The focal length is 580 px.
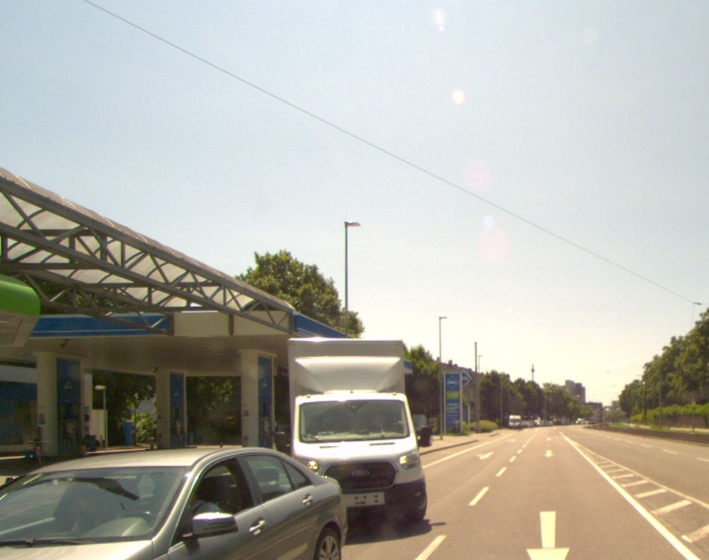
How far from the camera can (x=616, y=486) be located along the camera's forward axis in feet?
39.8

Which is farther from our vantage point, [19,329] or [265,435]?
[265,435]

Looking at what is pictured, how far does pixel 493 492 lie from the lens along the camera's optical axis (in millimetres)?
12548

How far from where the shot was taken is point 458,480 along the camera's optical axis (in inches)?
627

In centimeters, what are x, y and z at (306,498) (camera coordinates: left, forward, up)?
(45, 545, -199)

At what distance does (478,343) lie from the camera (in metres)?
68.7

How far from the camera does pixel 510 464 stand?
20.6m

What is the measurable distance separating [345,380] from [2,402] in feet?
97.9

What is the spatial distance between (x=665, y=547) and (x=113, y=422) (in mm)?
49838

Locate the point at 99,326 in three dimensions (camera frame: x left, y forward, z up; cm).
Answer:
(859, 2484, -197)

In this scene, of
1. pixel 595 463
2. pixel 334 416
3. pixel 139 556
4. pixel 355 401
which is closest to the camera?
pixel 139 556

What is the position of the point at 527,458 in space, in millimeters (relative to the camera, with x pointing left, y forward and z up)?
(-7147, 23320, -7345)

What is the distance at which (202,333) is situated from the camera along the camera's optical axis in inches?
938

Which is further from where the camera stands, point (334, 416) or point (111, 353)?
point (111, 353)

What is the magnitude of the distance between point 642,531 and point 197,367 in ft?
103

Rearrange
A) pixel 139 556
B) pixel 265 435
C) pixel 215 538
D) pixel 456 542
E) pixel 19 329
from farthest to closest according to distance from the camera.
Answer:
1. pixel 265 435
2. pixel 19 329
3. pixel 456 542
4. pixel 215 538
5. pixel 139 556

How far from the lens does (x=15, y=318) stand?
38.4ft

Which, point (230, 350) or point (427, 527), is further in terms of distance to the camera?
point (230, 350)

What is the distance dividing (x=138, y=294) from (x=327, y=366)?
12.8 meters

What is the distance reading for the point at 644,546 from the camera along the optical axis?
20.0 feet

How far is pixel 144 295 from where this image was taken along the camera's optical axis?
22716mm

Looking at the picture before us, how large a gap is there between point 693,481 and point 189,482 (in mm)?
12549

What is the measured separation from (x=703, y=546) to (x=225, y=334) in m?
19.7
